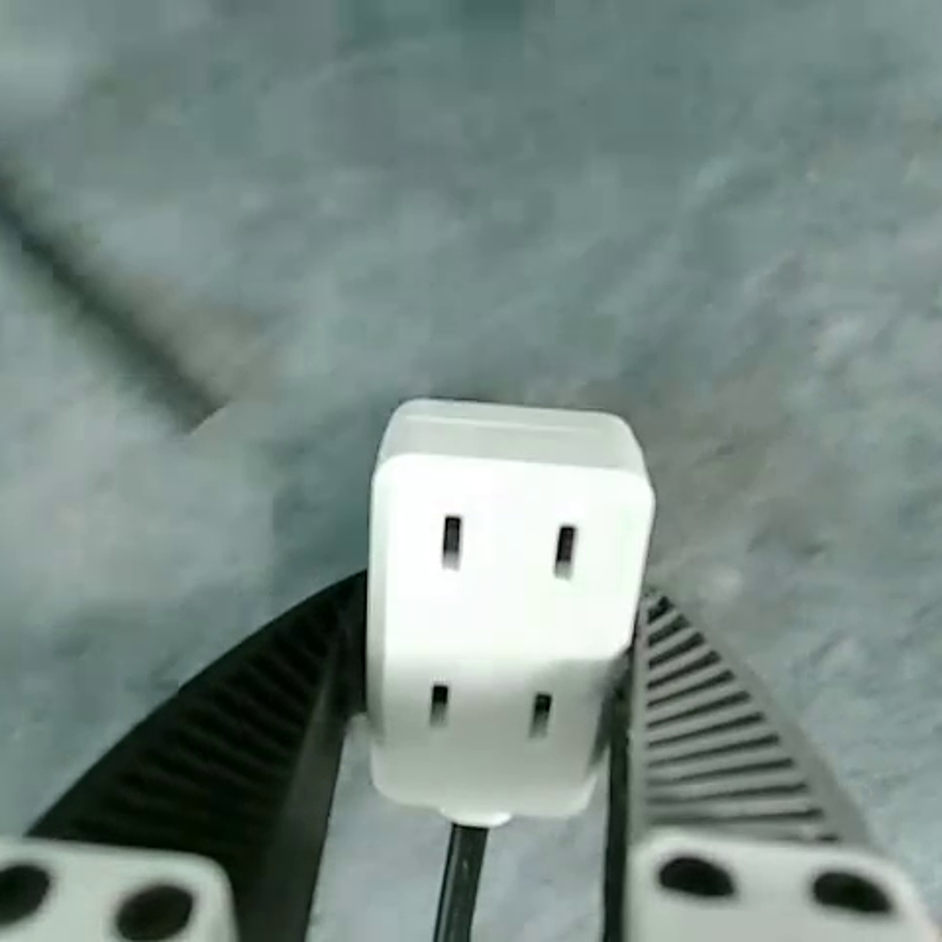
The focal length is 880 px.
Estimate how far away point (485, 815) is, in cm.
11.8
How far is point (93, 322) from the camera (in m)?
0.100
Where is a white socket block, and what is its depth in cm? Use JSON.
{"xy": [511, 524], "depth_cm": 9.8}
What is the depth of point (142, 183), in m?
0.093
